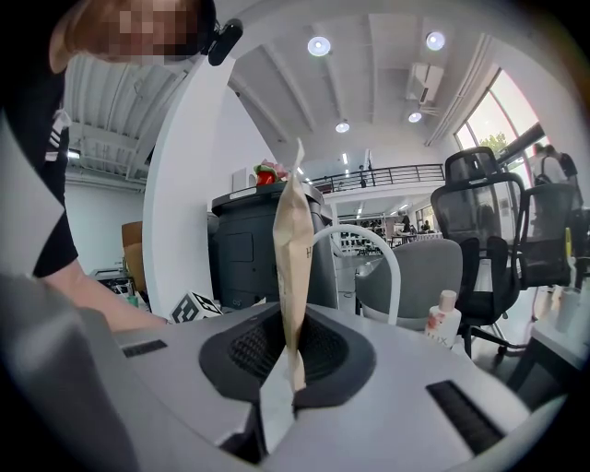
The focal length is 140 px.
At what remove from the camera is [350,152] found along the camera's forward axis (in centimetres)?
507.0

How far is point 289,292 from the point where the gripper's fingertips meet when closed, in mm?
29

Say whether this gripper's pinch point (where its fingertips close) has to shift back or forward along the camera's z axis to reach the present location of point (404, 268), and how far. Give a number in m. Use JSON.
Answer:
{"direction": "forward", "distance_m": 0.255}

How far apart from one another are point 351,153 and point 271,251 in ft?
20.40

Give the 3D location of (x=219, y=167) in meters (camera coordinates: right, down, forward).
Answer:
(-1.046, -0.949, 1.731)

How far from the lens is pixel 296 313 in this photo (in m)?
0.08

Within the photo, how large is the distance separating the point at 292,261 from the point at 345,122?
20.753 feet

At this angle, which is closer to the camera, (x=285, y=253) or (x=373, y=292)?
(x=285, y=253)

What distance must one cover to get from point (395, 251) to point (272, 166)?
0.54m

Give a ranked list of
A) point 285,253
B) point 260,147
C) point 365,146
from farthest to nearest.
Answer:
point 365,146, point 260,147, point 285,253

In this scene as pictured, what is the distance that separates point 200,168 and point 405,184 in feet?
20.46

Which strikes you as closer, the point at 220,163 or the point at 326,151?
the point at 220,163

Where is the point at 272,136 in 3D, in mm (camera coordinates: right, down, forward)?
(-900, -4113, 5156)

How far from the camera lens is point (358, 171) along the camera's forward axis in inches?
213.66

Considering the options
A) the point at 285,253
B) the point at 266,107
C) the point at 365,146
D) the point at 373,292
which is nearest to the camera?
the point at 285,253

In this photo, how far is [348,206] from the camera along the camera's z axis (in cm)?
567.6

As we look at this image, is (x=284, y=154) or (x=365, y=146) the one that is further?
(x=284, y=154)

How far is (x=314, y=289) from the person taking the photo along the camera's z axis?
0.50 m

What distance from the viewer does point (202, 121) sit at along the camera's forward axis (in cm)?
51.6

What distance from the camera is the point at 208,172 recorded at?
0.59 metres

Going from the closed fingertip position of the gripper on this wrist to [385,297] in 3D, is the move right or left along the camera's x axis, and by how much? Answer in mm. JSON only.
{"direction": "right", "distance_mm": 336}

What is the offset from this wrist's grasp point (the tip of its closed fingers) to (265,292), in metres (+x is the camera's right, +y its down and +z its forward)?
(-0.108, 0.182, 0.423)

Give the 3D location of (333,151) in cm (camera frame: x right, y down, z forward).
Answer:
(167.6, -350.7, 529.7)

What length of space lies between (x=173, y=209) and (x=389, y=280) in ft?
2.69

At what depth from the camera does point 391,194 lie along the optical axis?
179.42 inches

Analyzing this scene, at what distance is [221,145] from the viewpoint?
5.768 feet

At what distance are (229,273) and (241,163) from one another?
2.13m
